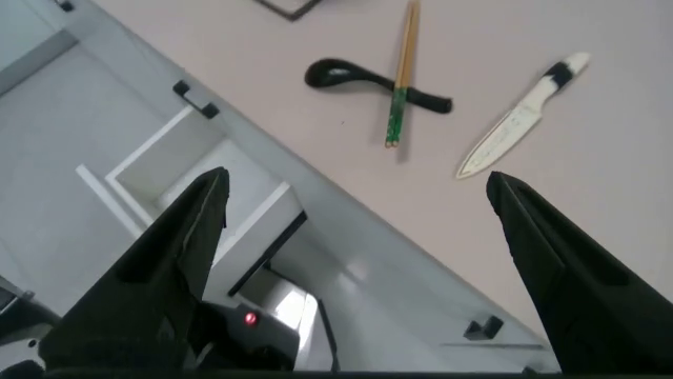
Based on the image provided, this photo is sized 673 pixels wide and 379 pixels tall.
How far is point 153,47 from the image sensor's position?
45.1 centimetres

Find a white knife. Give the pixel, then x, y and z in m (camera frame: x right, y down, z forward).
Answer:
[519, 116], at (0.197, -0.075, 0.369)

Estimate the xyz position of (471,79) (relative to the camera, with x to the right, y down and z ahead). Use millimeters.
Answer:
(156, -122, 395)

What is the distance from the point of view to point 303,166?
0.37 meters

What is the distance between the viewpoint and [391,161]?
35.2 centimetres

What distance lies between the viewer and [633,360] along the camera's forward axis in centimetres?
6.3

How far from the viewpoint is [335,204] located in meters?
0.42

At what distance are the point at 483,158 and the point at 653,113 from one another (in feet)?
0.64

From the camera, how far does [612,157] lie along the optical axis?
0.34 metres

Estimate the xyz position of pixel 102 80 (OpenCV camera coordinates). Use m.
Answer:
(-1.016, -0.461, 1.500)

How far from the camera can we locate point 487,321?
393 mm

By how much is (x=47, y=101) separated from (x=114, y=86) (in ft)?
1.04

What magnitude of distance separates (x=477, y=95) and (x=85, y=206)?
145.0 cm

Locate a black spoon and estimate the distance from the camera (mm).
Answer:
(334, 72), 382 mm

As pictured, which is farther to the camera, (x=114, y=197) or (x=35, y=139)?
(x=35, y=139)

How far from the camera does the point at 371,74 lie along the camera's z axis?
1.243 ft

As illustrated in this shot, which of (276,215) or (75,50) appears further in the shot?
(75,50)

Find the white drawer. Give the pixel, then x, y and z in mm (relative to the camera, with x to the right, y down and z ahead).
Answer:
(244, 187), at (-213, 3, 811)

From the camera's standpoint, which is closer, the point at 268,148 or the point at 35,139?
the point at 268,148

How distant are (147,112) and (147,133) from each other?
100 mm
